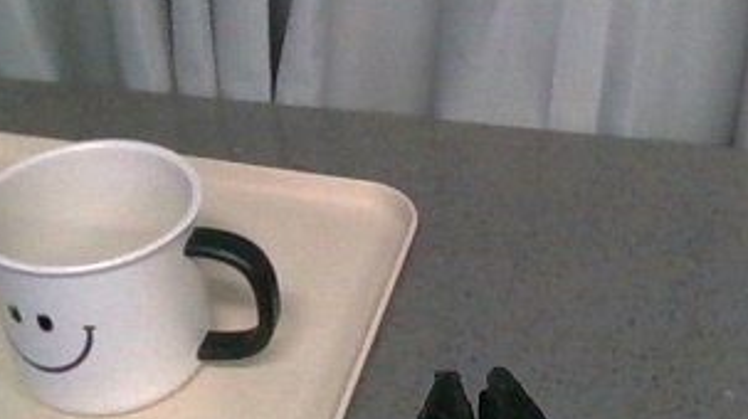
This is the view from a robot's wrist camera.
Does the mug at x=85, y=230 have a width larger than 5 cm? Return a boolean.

true

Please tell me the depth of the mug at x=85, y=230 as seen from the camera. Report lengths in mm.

447 mm

